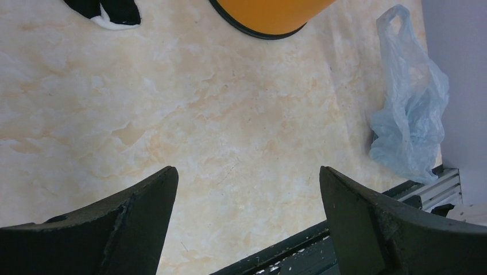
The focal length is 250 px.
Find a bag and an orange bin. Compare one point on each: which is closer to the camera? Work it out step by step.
Bag: pixel (406, 126), depth ≈ 48.4 cm
Orange bin: pixel (269, 19), depth ≈ 39.3 cm
Compare the depths: 39.3 < 48.4
Closer: orange bin
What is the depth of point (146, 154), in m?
0.355
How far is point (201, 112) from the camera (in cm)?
39.2
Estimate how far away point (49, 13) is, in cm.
30.6
